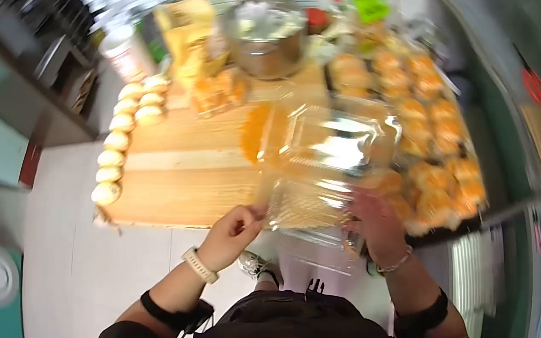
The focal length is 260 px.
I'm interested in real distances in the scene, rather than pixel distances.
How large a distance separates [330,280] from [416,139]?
2.943 ft

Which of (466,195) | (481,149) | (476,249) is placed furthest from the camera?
(481,149)

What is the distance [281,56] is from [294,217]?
418 mm

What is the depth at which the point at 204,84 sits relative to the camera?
699mm

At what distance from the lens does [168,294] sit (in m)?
0.33

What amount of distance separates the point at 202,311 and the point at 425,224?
1.742 ft

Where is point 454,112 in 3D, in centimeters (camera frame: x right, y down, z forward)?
(55.4, -16.2, 62.5)

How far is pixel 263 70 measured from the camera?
2.351 feet

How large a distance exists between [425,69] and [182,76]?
0.76m

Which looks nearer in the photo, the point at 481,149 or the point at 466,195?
the point at 466,195

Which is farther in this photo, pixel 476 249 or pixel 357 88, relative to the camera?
pixel 476 249

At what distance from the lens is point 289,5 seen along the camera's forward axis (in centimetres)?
67.0

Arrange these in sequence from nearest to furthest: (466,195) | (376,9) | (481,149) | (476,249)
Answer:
1. (466,195)
2. (376,9)
3. (476,249)
4. (481,149)

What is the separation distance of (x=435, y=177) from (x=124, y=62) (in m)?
0.97

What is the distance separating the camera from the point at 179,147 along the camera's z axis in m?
0.73

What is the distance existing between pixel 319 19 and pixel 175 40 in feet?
1.50

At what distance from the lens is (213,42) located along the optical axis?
2.126 ft

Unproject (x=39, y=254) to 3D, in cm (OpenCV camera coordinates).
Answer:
(-160.3, 63.4, 122.3)

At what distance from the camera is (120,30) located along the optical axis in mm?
669

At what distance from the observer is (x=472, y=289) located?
28.86 inches

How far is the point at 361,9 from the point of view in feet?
2.10

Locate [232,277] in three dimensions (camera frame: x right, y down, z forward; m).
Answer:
(-0.188, 0.556, 1.243)

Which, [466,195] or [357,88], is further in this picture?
[357,88]
